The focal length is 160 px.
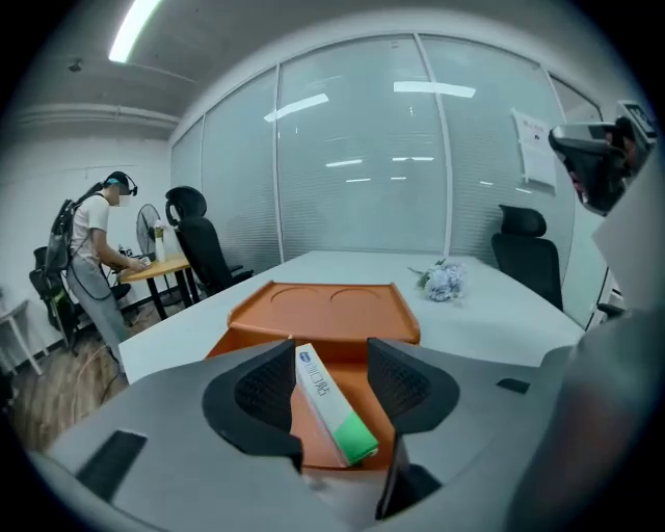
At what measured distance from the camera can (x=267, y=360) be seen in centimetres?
6.2

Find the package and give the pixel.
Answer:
(333,409)

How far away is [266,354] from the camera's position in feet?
0.216

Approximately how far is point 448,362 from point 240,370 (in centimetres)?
8.4

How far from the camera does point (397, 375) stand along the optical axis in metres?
0.062

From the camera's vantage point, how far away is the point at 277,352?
0.233 feet

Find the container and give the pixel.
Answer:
(321, 308)

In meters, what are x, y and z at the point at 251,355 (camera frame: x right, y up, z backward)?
(-0.037, -0.042, -0.062)

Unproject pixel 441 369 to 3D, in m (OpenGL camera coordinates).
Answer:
(0.042, -0.040, -0.047)

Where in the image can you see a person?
(95, 259)

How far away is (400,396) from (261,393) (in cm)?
6.5

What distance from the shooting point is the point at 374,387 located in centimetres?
8.3

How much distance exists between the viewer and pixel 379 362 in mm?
78

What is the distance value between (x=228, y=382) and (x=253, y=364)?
1.4 centimetres

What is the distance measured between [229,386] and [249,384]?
11 mm

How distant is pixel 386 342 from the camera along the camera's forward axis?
81mm

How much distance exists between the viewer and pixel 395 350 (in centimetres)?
6.9
